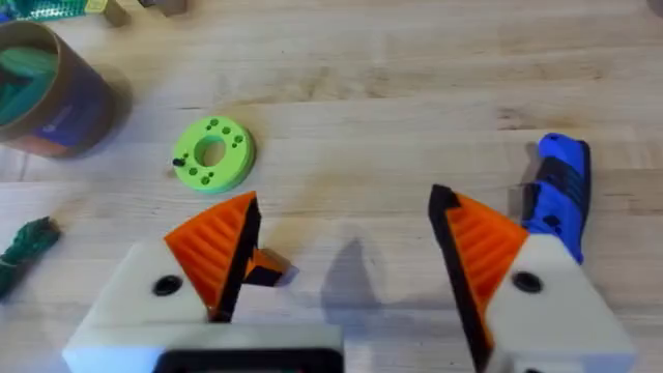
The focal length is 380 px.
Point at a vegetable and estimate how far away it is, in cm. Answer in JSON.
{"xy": [25, 244], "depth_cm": 41.7}
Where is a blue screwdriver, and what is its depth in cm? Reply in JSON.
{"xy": [560, 197], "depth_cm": 34.1}
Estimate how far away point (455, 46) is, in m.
0.441
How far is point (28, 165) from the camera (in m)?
0.481
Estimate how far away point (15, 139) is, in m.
0.388
